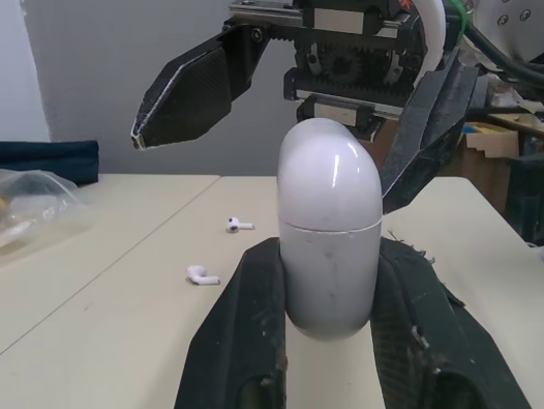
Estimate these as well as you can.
**Question:** I want to know how far point x=464, y=266 is from point x=46, y=138. Measure in cm. Round it. Digits only.
**Answer:** 82

**Question:** What's the camera's distance to point x=464, y=266? Measure in cm. Round it. Digits only.
**Answer:** 37

**Question:** Between point x=439, y=84 and point x=46, y=138, which is at greater depth?
**Answer:** point x=46, y=138

